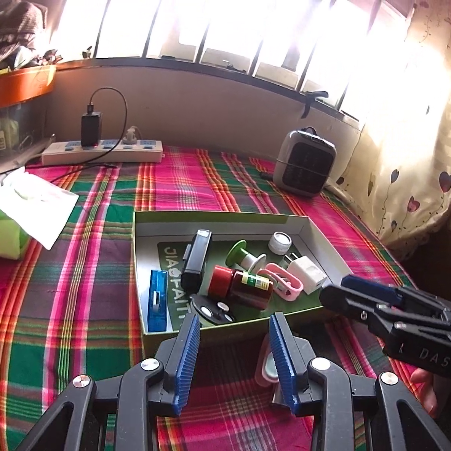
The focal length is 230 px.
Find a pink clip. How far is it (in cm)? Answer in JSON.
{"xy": [287, 286], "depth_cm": 24.0}
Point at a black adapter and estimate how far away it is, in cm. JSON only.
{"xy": [92, 119], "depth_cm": 32.9}
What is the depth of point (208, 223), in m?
0.281
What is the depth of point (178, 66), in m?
0.425
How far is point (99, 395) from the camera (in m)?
0.062
